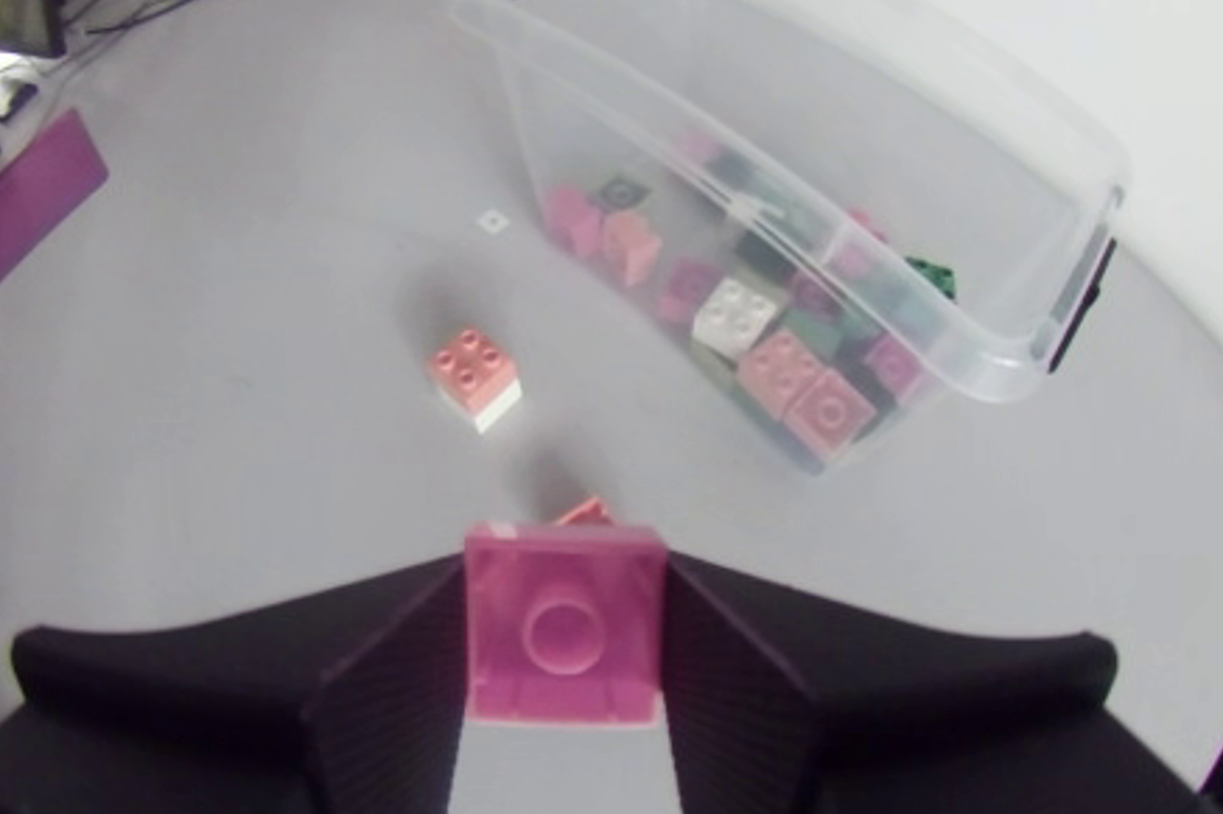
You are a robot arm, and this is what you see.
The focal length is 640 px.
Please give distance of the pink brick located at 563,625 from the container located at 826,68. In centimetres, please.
approx. 33.3 centimetres

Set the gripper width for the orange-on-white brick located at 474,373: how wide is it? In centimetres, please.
approx. 4.6 centimetres

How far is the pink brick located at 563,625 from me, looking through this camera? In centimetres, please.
approx. 9.6 centimetres

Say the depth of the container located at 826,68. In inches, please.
approx. 11.9 inches

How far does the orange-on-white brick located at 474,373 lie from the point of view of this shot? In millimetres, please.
approx. 306 millimetres

